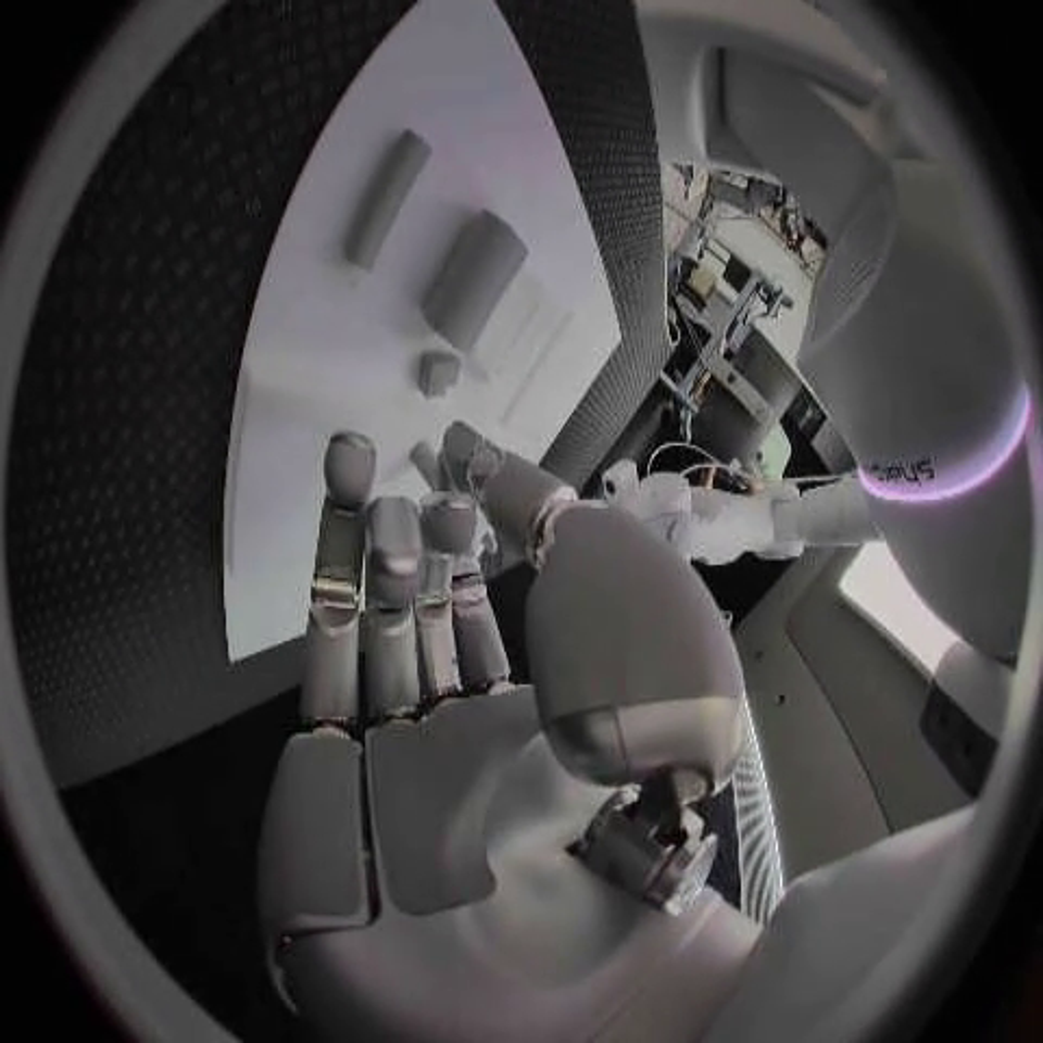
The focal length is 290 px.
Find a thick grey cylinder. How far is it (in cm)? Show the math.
Location: (487, 255)
Endpoints: (440, 333), (505, 225)
Size in the image = √((505 - 440)² + (333 - 225)²) = 126 px
Actual size ≈ 5.4 cm
Distance = focal length × actual size / size in the image = 290 × 5.4 / 126 = 12.4 cm
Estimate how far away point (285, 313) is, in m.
0.093
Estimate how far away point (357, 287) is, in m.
0.111
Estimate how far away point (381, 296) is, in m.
0.123
